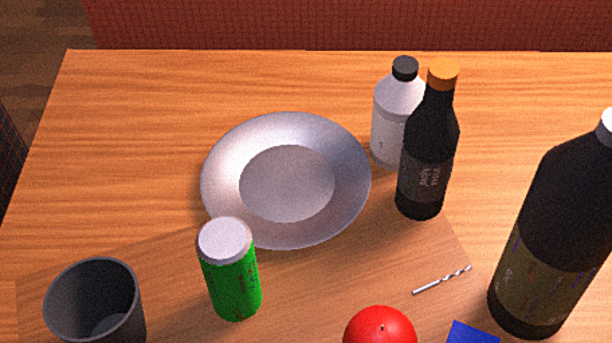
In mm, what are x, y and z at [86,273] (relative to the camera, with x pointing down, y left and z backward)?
(99, 213, -669)

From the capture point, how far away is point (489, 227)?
0.78 meters

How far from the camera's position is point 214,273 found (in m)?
0.63

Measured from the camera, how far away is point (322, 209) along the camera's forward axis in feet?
2.61

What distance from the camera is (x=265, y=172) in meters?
0.83

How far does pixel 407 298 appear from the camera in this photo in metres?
0.73

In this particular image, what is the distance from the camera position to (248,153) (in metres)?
0.85

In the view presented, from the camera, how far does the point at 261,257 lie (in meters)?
0.77

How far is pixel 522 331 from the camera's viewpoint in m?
0.68
